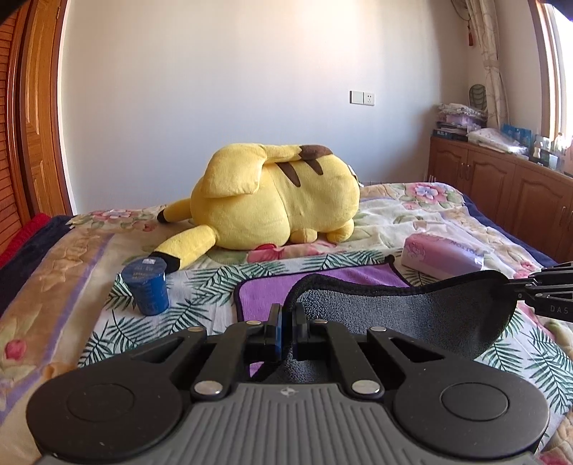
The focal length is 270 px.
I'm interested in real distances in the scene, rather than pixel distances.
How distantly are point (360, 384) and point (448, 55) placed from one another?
2.208m

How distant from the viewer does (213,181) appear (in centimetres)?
46.2

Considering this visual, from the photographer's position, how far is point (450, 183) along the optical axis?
1.479 metres

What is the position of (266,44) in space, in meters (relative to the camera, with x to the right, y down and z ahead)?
(-0.129, -1.124, 1.150)

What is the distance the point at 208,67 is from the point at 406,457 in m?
1.578

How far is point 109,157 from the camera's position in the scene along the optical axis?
124.1 centimetres

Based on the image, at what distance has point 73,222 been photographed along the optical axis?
58.1 centimetres

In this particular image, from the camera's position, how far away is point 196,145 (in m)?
1.344

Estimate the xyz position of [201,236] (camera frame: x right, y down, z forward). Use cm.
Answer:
(-16.3, -2.1, 47.8)

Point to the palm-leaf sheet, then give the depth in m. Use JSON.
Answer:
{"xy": [201, 286], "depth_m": 0.400}

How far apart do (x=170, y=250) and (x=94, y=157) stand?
53.21 inches

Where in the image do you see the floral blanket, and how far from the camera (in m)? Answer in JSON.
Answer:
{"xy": [423, 204], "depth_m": 0.823}

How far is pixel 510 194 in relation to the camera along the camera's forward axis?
101.9 centimetres

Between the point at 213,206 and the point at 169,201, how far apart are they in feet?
3.725

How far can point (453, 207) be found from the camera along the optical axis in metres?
0.787

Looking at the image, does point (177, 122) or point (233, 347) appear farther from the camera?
point (177, 122)

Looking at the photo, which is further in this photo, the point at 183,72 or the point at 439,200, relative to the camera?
the point at 183,72

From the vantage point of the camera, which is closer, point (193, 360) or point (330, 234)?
point (193, 360)

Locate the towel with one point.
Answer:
[412,315]

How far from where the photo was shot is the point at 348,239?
0.613 m
